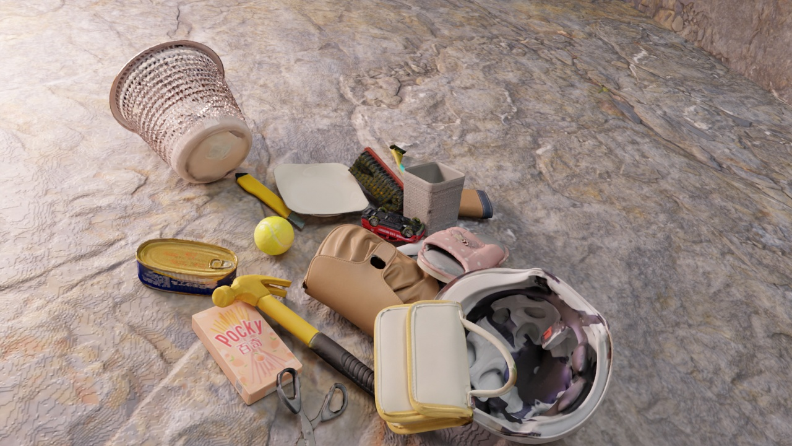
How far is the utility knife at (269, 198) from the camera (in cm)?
106.2
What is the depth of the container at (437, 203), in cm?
108.1
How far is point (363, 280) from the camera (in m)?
0.838
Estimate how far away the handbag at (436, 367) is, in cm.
72.7
